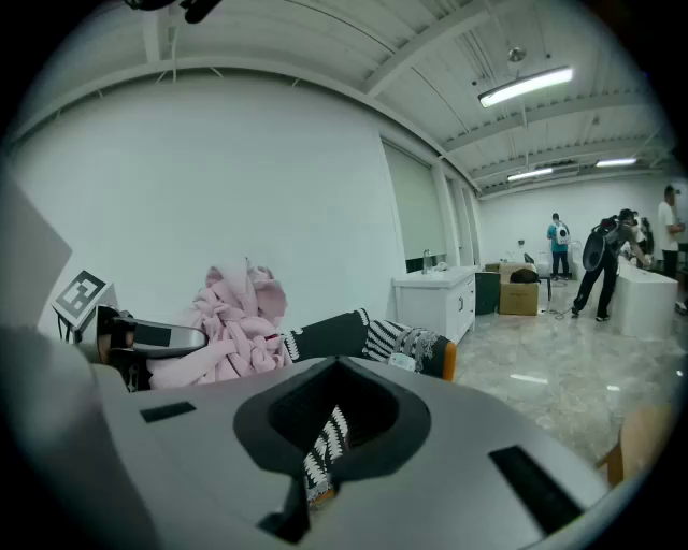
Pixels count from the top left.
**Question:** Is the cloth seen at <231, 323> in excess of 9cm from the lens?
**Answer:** Yes

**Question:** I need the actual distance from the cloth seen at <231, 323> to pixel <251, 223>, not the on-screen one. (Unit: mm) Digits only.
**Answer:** 803

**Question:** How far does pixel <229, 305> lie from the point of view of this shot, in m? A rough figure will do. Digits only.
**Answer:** 0.18

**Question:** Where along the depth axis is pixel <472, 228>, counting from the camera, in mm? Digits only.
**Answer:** 2938

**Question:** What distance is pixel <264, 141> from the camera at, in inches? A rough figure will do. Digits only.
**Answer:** 32

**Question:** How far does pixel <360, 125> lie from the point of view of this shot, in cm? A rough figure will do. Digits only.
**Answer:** 127

